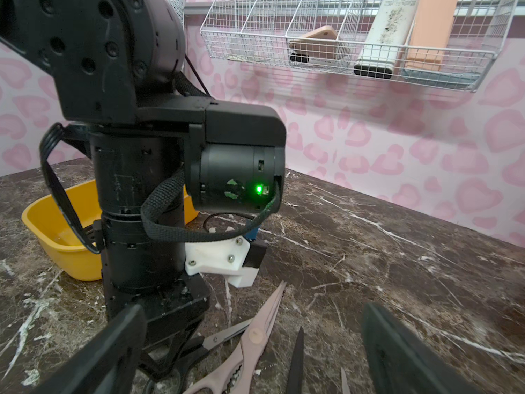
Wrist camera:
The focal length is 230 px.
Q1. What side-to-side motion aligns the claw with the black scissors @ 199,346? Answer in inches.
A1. 2.1 inches to the left.

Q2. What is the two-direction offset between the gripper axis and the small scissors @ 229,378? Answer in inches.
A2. 0.8 inches to the left, then 6.7 inches down.

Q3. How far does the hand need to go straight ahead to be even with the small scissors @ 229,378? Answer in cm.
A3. 6.2 centimetres.

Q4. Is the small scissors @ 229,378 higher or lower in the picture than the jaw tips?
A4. Lower.

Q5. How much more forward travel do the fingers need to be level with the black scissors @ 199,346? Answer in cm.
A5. 8.8 centimetres.

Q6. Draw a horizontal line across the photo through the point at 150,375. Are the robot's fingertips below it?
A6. No.

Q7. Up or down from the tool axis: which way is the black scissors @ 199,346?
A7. Down.

